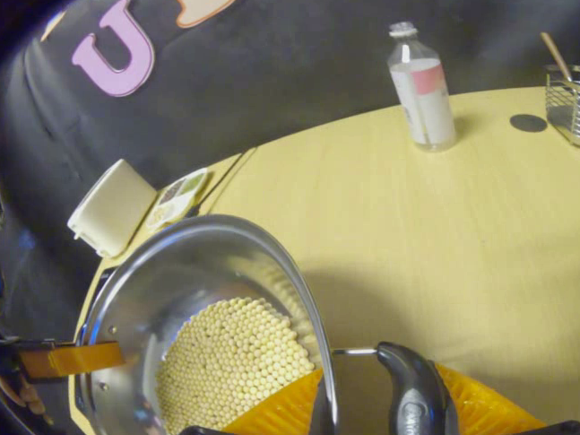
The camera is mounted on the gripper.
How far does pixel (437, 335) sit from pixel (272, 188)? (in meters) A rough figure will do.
Around 0.34m, point to point.

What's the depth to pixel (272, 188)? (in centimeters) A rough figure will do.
Looks like 45cm.

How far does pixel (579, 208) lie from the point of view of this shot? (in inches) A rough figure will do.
About 7in from the camera.

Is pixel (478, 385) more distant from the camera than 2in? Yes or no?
yes

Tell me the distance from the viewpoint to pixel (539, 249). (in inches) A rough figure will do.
7in from the camera.

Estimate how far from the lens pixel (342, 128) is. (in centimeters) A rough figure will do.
Close to 48cm.

